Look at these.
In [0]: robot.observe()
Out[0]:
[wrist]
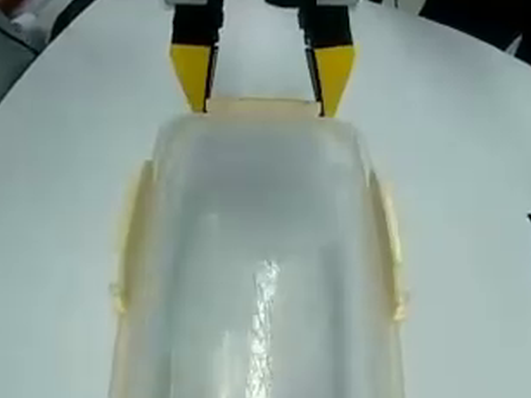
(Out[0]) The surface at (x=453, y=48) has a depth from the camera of 53.6 cm.
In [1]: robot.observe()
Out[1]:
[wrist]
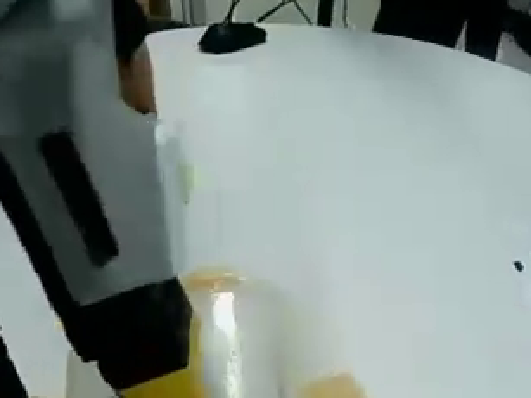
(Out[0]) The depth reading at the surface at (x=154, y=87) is 35.4 cm.
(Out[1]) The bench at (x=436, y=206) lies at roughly 30.9 cm from the camera.
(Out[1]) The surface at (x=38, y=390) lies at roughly 18.6 cm from the camera.
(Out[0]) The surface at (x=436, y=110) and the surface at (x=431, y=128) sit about 4.7 cm from each other.
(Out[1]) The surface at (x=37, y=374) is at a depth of 19.4 cm.
